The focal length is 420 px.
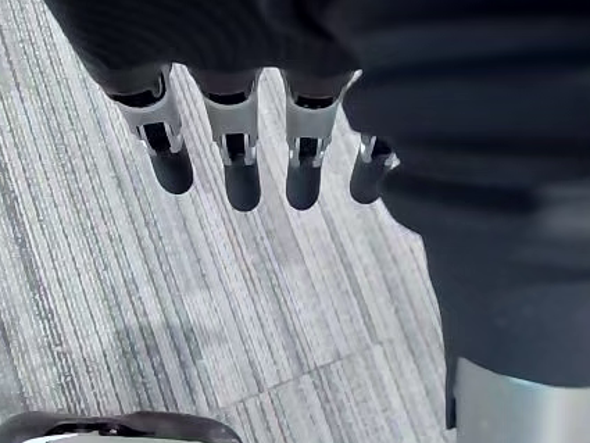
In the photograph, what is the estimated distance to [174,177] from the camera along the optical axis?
0.568ft

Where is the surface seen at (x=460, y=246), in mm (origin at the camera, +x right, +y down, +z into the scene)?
(23, 4, 58)

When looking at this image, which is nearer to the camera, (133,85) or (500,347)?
(500,347)

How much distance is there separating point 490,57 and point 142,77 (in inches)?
2.94

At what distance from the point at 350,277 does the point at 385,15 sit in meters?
0.409

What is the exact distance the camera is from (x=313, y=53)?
75 millimetres

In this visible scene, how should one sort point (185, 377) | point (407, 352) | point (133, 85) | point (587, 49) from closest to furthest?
point (587, 49) → point (133, 85) → point (185, 377) → point (407, 352)

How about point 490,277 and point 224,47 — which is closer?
point 490,277

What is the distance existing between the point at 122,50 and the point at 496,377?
3.36 inches

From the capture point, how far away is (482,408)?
6.4cm

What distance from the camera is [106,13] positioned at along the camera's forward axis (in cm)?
7.2

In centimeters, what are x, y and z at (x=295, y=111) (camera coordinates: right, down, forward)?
(0.0, -3.2, 12.9)

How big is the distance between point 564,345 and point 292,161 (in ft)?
0.378

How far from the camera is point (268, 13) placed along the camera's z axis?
6.5 centimetres

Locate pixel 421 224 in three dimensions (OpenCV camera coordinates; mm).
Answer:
(19, 1, 62)

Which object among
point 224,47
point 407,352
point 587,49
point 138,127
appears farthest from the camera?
point 407,352

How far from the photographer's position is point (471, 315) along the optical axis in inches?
2.40

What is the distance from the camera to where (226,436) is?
0.343 metres

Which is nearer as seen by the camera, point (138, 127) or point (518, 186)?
point (518, 186)

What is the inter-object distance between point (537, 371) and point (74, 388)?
0.361m

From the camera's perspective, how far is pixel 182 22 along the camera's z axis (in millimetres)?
73

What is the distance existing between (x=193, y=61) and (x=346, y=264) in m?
0.385

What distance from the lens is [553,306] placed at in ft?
0.177
